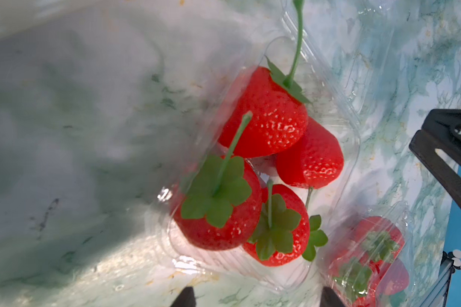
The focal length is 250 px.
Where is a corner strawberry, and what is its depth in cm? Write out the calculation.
Pixel: (216, 216)
Edges: (201, 167), (261, 199)
Apparent span = sqrt((261 - 201)^2 + (199 - 167)^2) = 68 px
Physical span ≈ 3.1 cm
Depth = focal length * physical span / apparent span = 250 * 3.1 / 68 = 11.4 cm
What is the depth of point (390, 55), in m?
0.230
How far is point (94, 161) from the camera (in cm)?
9.9
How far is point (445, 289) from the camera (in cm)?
54.6
